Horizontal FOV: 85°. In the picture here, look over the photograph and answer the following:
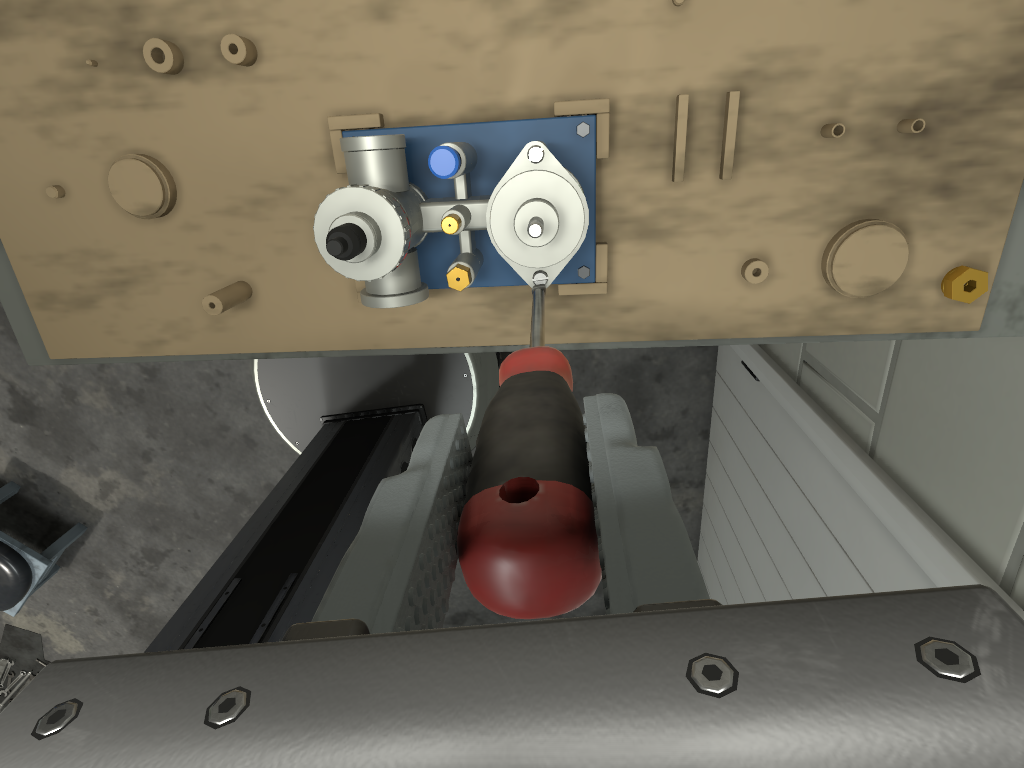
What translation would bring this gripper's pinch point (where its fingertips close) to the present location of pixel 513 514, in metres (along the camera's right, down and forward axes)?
(-0.004, 0.013, -0.037)

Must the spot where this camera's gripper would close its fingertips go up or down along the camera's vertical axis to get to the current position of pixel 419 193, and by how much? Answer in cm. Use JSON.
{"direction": "up", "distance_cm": 13.4}

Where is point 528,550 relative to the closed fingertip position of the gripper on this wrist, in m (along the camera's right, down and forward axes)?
(-0.001, 0.019, -0.040)

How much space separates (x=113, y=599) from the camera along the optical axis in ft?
6.006

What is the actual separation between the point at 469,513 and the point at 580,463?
0.030 metres

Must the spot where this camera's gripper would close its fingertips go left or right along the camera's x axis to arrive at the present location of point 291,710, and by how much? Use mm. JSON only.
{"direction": "left", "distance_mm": 27}

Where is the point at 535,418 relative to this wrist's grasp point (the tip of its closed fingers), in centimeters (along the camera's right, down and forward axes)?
(0.2, -0.5, -0.4)

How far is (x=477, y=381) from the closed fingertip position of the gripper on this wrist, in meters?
1.006

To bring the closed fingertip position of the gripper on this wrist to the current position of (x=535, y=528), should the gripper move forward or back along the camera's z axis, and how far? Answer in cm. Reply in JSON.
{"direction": "back", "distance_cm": 3.9}

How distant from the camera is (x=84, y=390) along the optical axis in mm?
1518

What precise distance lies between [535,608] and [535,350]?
9.7 cm

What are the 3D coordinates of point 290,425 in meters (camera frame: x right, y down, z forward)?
(-0.485, 0.091, 1.224)

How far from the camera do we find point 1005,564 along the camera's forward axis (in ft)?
1.608

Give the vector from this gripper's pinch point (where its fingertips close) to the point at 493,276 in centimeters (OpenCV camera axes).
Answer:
(-1.7, -8.8, 23.3)

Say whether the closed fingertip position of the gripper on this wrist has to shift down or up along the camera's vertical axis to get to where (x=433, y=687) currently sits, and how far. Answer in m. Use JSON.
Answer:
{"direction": "down", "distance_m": 0.017}

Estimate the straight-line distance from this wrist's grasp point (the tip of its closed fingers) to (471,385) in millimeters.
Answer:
1009

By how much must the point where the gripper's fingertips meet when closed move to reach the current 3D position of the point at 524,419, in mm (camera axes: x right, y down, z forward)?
(-1, -5, -3)

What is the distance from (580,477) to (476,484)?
2.4 centimetres

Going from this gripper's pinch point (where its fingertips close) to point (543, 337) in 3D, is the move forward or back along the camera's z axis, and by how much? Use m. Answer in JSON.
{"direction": "forward", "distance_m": 0.083}

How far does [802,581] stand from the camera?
2.971ft
